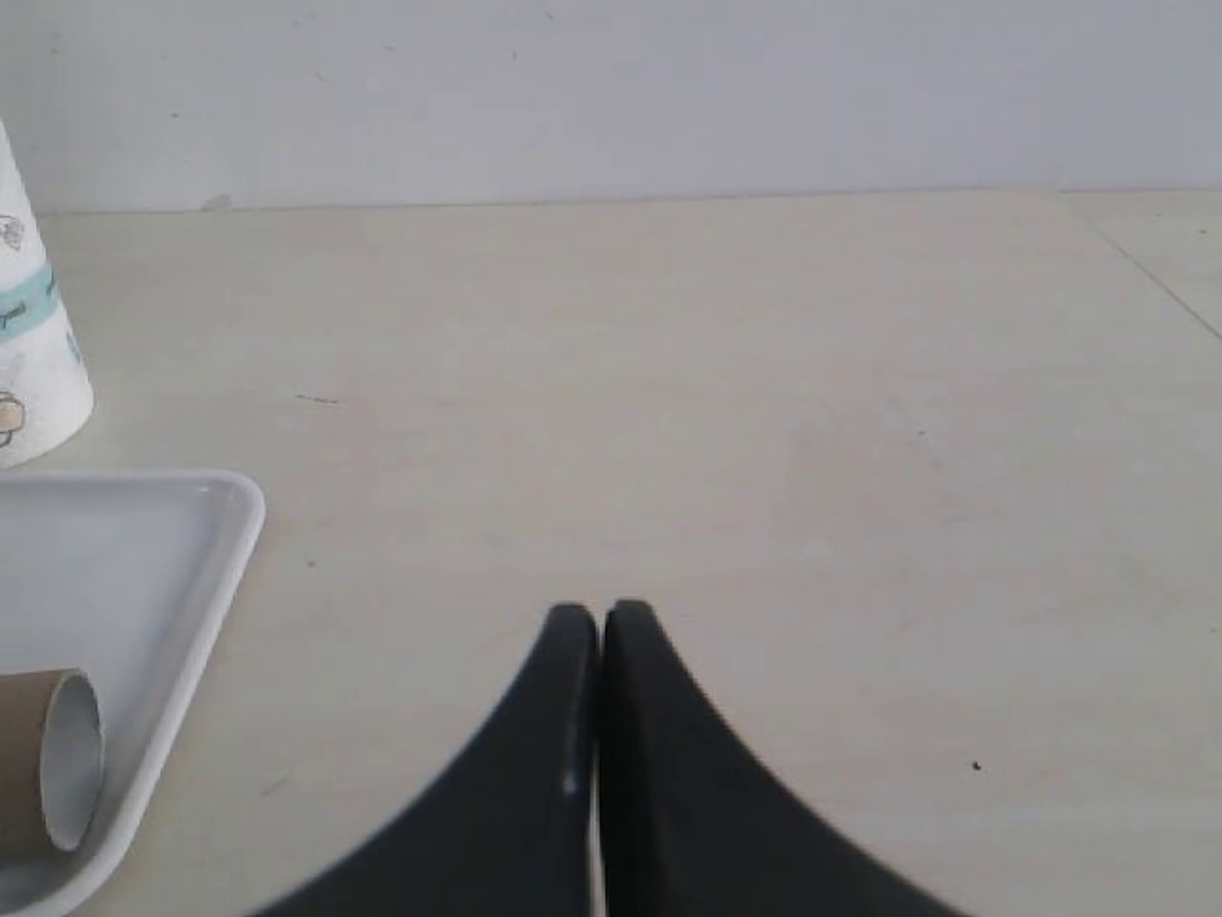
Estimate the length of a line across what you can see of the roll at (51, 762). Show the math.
True span: about 5.0 cm
Endpoints: (51, 671), (51, 854)
Span in pixels = 854 - 671 = 183 px
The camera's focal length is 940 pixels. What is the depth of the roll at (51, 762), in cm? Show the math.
Depth = focal length * true span / span in pixels = 940 * 5.0 / 183 = 25.7 cm
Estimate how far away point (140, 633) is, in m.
0.333
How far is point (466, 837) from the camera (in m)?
0.068
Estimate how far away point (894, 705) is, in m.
0.304
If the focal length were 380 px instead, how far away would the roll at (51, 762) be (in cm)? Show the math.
Depth = focal length * true span / span in pixels = 380 * 5.0 / 183 = 10.4 cm
